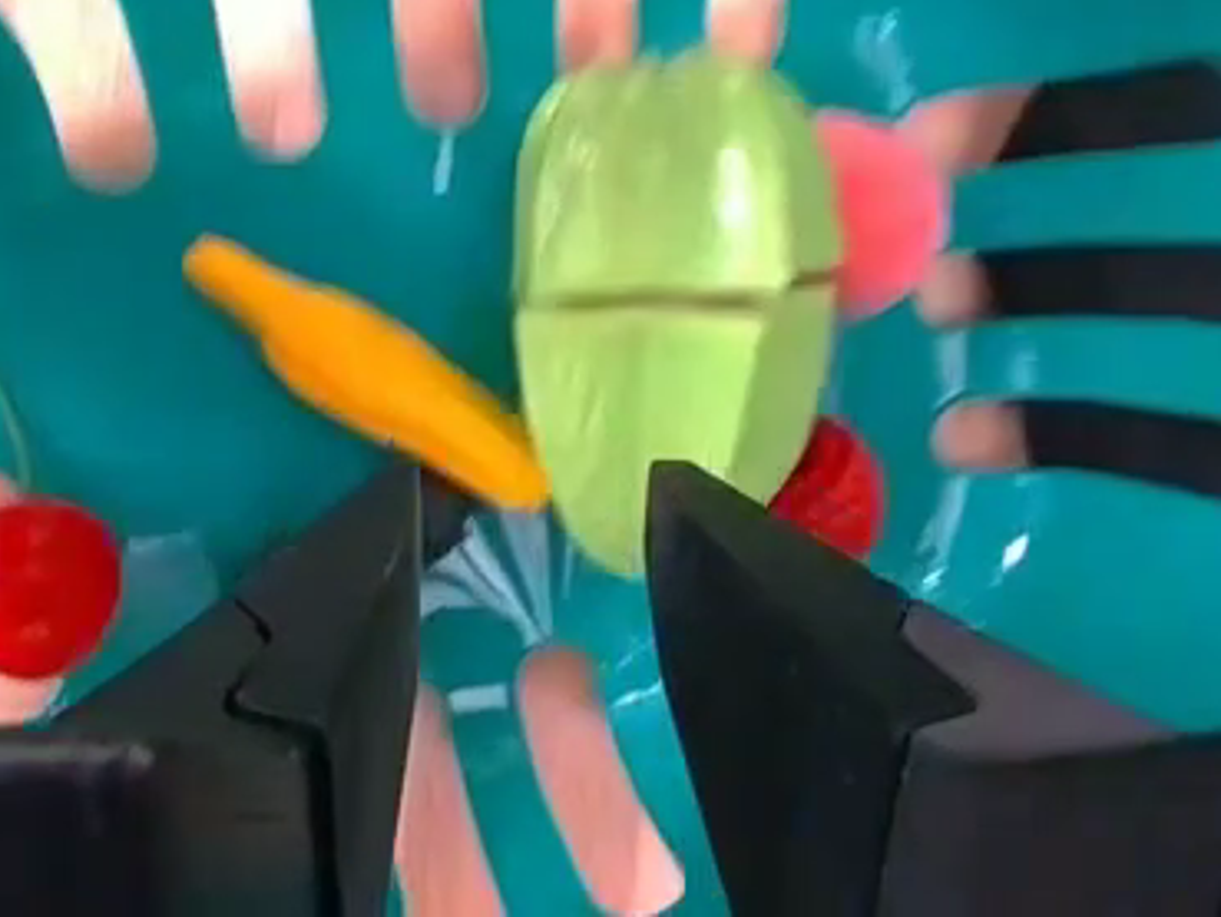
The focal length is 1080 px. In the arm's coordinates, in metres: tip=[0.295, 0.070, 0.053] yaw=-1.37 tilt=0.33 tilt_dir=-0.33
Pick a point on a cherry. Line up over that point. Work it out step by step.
Cherry: pixel (31, 580)
Spot straight below the gripper: (463, 434)
Error right in the picture ≈ -0.062 m
Error up in the picture ≈ -0.018 m
Picture right, in the arm's axes = (cos(yaw), sin(yaw)) = (cos(-1.37), sin(-1.37)) = (0.199, -0.980)
Picture up, in the arm's axes = (-sin(yaw), cos(yaw)) = (0.980, 0.199)
Move = error right × picture right + error up × picture up = -0.062 × (0.199, -0.980) + (-0.018) × (0.980, 0.199) = (-0.030, 0.057) m
Goal = tip + move = (0.295, 0.070) + (-0.030, 0.057) = (0.265, 0.127) m
Length of the move = √((-0.030)² + 0.057²) = 0.064 m
Lined up before the move (within 0.02 m)? 0.064 ≥ 0.02, so no
